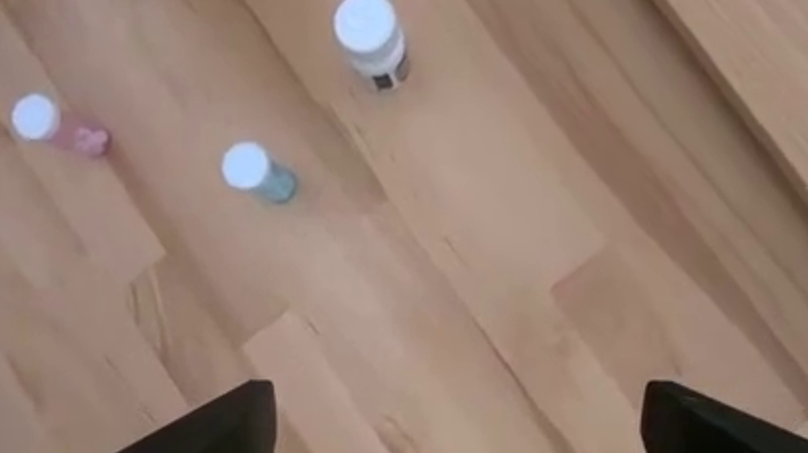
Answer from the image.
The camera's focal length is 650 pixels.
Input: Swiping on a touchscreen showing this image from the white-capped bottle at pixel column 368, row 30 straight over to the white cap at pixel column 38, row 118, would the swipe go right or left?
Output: Left.
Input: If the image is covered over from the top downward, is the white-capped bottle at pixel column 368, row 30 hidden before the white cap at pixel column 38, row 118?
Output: Yes.
